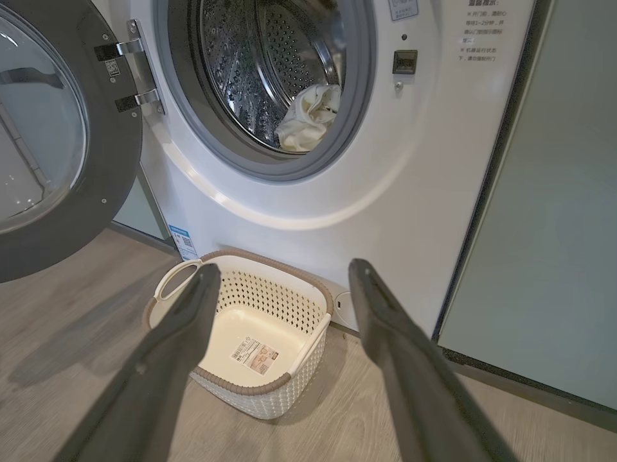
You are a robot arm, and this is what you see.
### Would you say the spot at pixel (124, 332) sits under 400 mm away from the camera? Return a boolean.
false

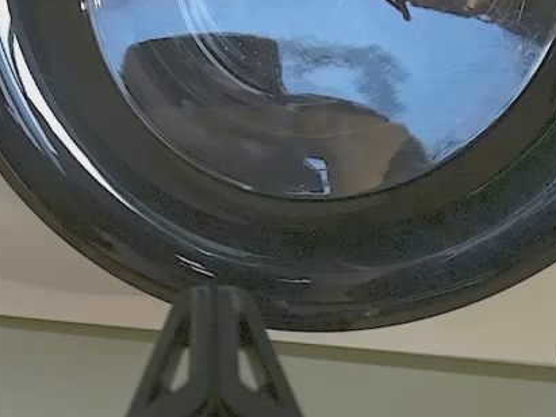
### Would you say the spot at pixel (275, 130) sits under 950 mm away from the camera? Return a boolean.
true

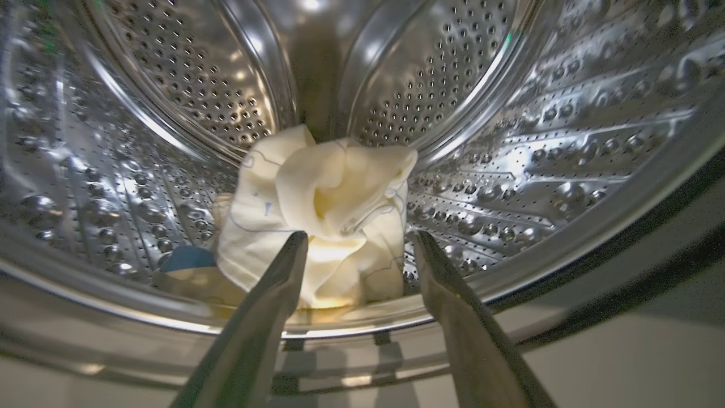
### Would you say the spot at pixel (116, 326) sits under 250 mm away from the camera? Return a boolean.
true

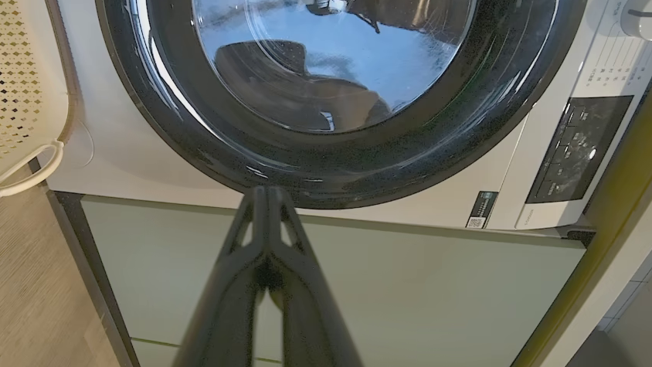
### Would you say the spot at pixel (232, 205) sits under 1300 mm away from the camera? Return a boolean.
true

